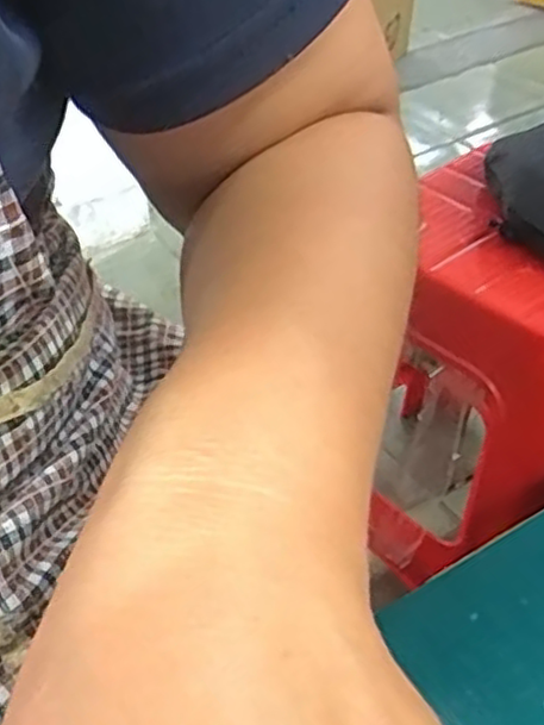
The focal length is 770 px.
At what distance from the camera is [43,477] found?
0.830 feet

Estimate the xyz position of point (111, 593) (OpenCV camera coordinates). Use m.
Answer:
(-0.025, 0.036, 0.112)

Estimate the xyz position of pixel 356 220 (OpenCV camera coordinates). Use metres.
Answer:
(0.022, -0.039, 0.226)

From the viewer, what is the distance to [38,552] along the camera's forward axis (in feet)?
0.81

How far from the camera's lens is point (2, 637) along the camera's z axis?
0.23 m

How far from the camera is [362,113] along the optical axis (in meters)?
0.26

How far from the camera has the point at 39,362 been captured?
0.26m

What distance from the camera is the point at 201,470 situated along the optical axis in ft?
0.42

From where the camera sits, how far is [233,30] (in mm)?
204

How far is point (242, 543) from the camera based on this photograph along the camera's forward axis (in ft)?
0.40

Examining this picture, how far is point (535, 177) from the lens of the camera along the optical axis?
743mm
